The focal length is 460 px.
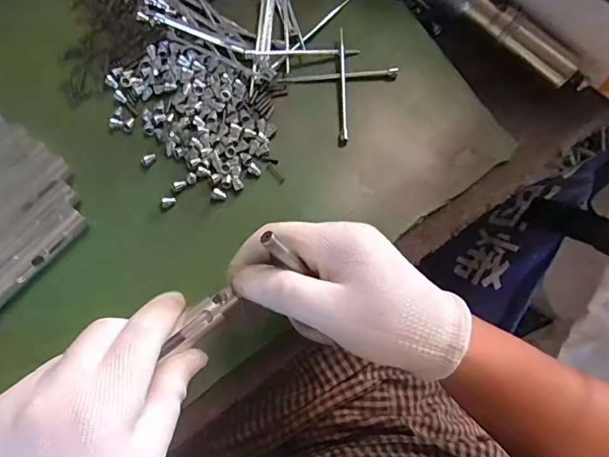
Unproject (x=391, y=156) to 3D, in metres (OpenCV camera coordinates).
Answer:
(0.063, -0.053, 0.349)

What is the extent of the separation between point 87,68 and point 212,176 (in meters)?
0.13

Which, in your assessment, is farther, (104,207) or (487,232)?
(487,232)

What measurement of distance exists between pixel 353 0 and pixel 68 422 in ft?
1.14

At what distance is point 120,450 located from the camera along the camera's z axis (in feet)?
0.59

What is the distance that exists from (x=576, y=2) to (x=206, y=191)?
0.29 meters

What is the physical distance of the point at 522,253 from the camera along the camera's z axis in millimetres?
546

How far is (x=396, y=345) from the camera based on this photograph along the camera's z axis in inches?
9.06

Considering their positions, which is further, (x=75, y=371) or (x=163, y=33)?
(x=163, y=33)

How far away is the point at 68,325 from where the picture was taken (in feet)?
0.98

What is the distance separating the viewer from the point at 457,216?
342 mm

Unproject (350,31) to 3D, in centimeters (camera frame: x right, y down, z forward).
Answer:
(3.5, -15.2, 37.0)

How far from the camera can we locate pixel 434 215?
1.110ft

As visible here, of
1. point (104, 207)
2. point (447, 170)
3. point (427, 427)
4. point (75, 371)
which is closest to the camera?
point (75, 371)

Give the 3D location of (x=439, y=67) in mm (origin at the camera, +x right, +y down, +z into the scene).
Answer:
(100, -120, 362)

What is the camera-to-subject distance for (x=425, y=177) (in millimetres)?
344

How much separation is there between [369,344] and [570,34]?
0.943 feet

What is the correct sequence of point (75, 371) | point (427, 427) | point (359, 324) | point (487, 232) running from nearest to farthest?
1. point (75, 371)
2. point (359, 324)
3. point (427, 427)
4. point (487, 232)

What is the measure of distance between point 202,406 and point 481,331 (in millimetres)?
172

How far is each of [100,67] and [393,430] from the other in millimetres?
379

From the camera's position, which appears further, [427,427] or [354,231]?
[427,427]

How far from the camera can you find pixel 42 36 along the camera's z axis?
341mm

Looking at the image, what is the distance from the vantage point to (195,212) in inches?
12.47
